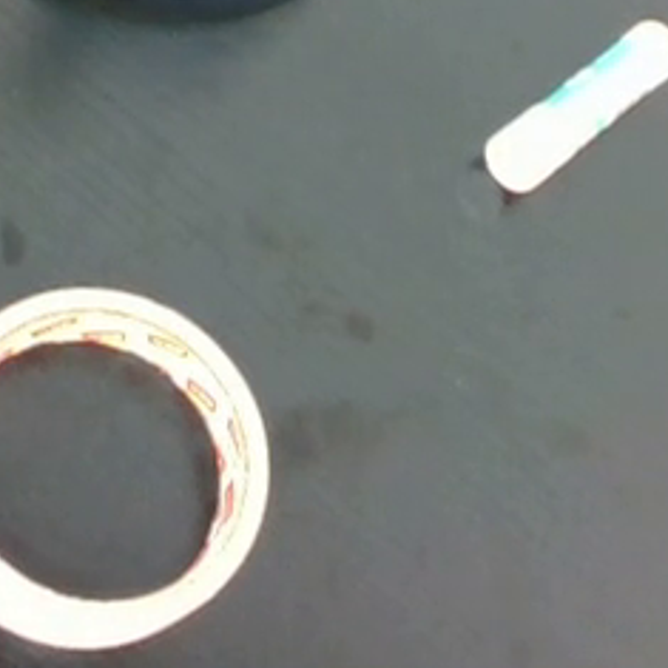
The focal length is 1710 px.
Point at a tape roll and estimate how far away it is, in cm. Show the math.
Pixel: (126, 322)
Edges: (90, 291), (90, 649)
Size in the image = 649 - 291 = 358 px
Physical size ~ 9.4 cm
Distance from the camera = focal length * physical size / size in the image = 1710 * 9.4 / 358 = 44.9 cm
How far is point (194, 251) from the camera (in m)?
0.509
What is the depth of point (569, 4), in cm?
60.4
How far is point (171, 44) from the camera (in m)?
0.536
